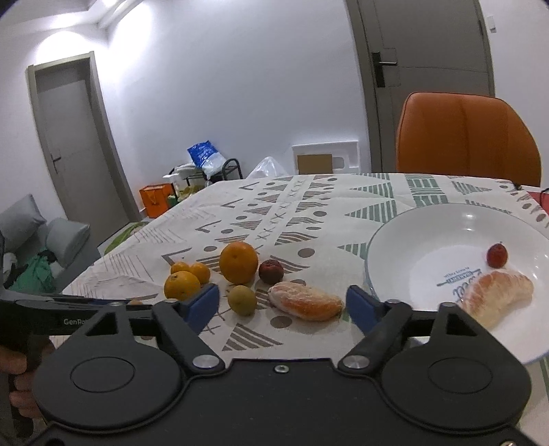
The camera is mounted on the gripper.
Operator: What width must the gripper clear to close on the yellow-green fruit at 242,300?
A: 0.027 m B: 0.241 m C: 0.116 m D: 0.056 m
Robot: A
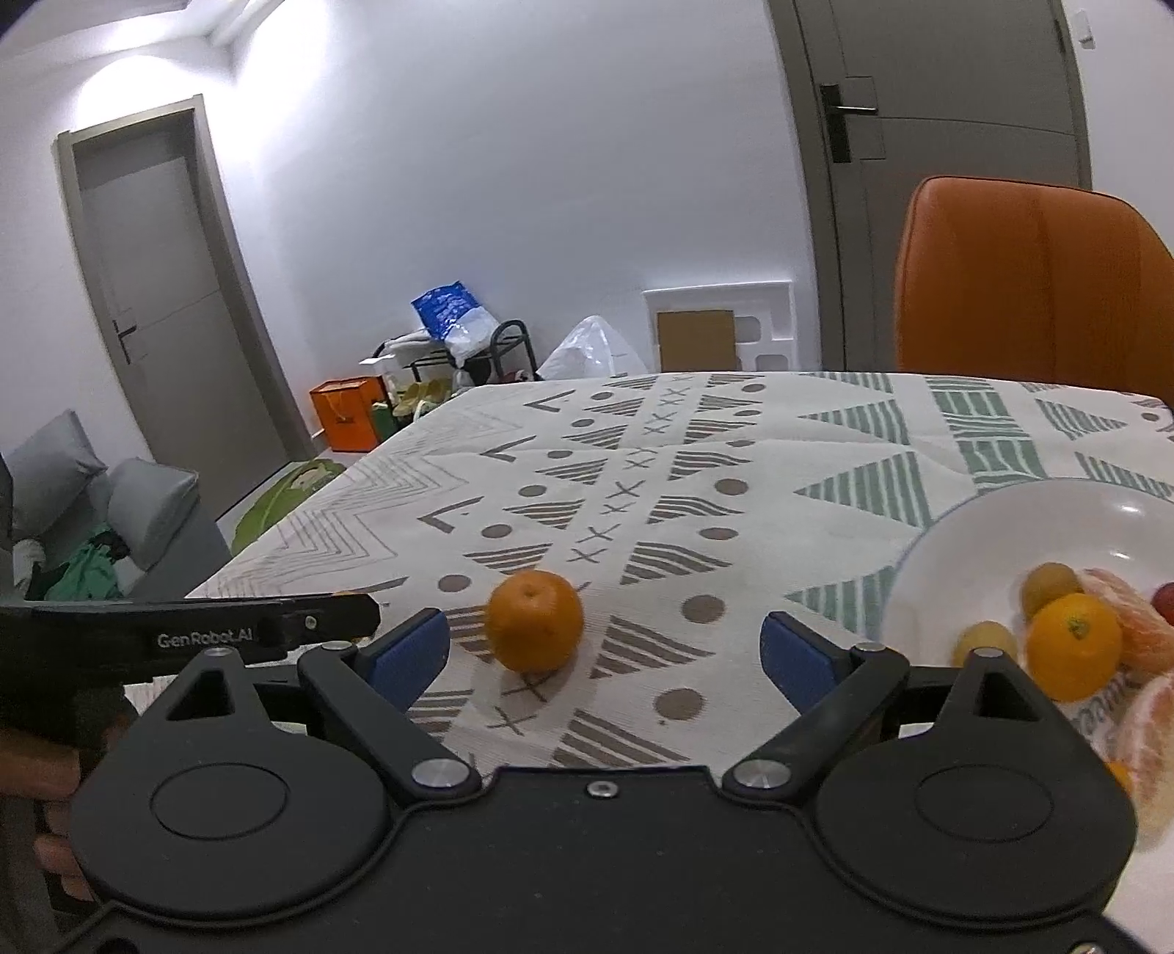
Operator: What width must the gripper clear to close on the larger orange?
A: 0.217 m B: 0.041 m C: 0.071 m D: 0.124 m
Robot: B
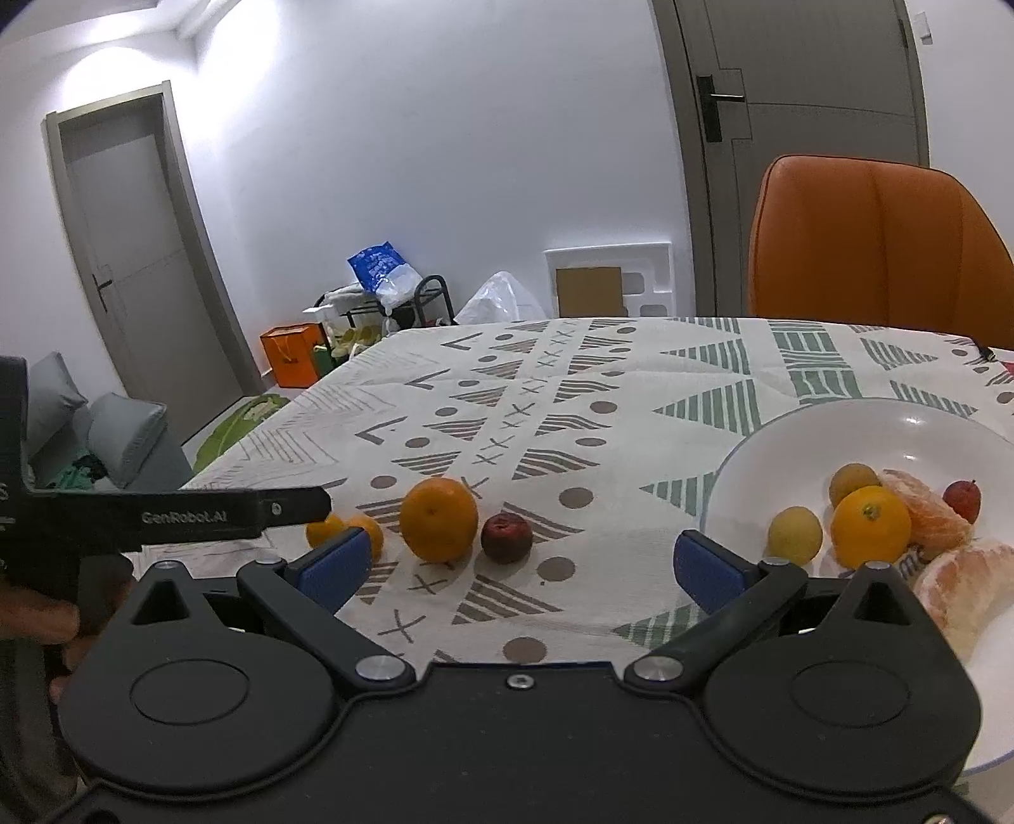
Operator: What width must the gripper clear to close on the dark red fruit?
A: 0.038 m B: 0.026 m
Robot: B
